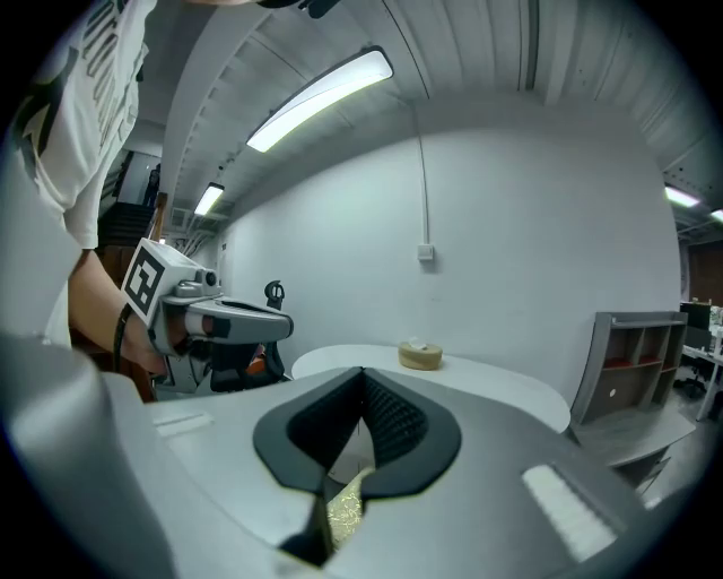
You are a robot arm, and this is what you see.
Depth of point column 421, row 204 from the viewer in meters? Return JSON. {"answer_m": 0.96}
Could you estimate how far point column 231, row 268 is from the camera in meters? Return JSON. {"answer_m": 2.52}
What's the distance to point column 331, row 334 from the camera position in meters? Return JSON. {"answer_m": 1.33}
What's the camera depth reading for point column 245, row 270 in meters? Return JSON. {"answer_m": 2.16}
Is point column 246, row 242 nearer to the camera than point column 371, row 354, or the other way round? Return JSON. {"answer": "point column 371, row 354"}
Let me know whether point column 395, row 295 is farther from the camera than 0.68m. Return JSON. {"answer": true}
Report the point-to-point distance between point column 331, row 334 and point column 421, row 204. Use meters. Return JSON. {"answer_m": 1.15}
